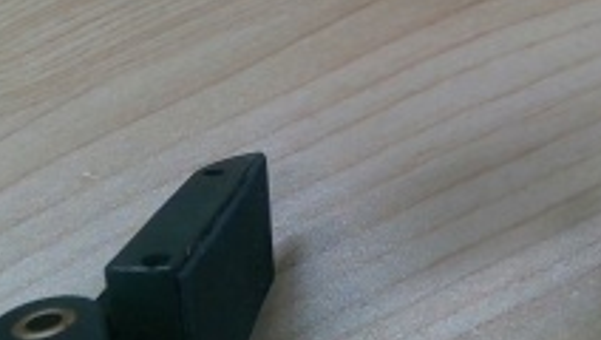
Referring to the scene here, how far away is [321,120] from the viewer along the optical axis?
12.2cm

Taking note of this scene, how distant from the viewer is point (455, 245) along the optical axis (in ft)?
0.346

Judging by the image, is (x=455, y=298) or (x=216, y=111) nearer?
(x=455, y=298)

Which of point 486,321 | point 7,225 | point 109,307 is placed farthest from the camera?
point 7,225

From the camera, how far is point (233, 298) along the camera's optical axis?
0.259ft

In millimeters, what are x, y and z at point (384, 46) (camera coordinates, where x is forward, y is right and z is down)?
(129, 18, -26)

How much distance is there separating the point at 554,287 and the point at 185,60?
86 millimetres

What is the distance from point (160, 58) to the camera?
0.134m

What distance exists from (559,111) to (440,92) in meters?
0.024

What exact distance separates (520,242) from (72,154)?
0.281ft

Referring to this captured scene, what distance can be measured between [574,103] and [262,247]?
7.0cm

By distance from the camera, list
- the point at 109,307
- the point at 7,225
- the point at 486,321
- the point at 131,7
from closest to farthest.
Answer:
the point at 109,307
the point at 486,321
the point at 7,225
the point at 131,7

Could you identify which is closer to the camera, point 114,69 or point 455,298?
point 455,298

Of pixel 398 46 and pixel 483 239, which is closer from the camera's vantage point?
pixel 483 239

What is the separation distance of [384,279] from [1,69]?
9.2 centimetres

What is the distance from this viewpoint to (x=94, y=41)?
0.455ft

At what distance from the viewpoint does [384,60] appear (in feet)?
0.417

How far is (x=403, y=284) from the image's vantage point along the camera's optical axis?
10.3 cm

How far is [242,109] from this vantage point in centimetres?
12.6

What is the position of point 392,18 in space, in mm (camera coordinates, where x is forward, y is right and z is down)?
(132, 20, -33)

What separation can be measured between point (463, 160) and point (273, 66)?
44mm

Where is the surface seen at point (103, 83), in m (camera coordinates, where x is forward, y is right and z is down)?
(0.133, -0.040, -0.018)

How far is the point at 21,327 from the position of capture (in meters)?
0.066
